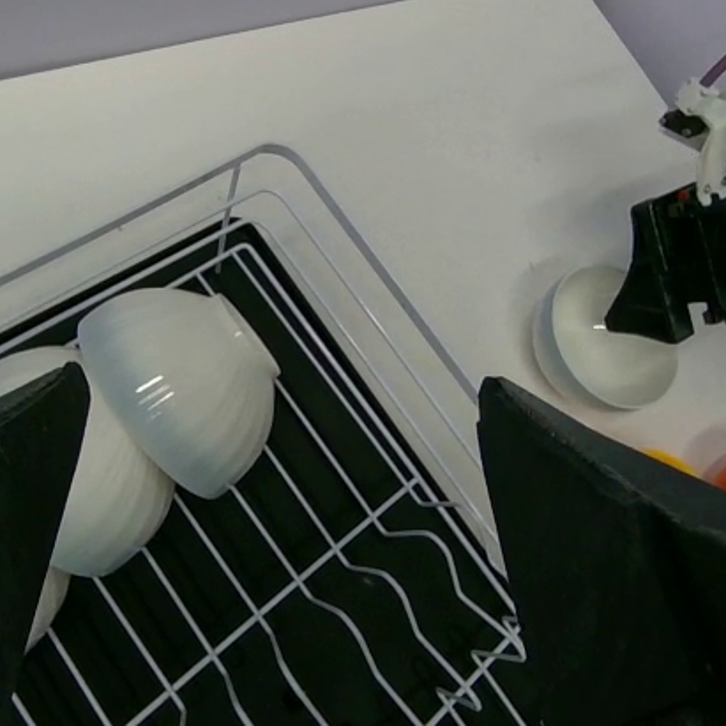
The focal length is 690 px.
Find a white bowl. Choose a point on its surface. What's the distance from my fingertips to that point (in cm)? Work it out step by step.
Where the fingertips would meet: at (280, 388), depth ≈ 14.9 cm
White bowl: at (175, 359), depth ≈ 32.3 cm
Ahead = object depth - fingertip depth = 32.3 - 14.9 = 17.4 cm
Right of the fingertips ≈ -5.6 cm
Down from the fingertips ≈ 0.7 cm
Distance = √(ahead² + right² + down²) = √(17.4² + (-5.6)² + 0.7²) = 18.3 cm
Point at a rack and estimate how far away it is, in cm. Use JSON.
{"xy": [332, 592], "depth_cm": 40.3}
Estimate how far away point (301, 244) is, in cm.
54.8
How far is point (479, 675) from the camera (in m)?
0.410
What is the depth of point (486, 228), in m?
0.610
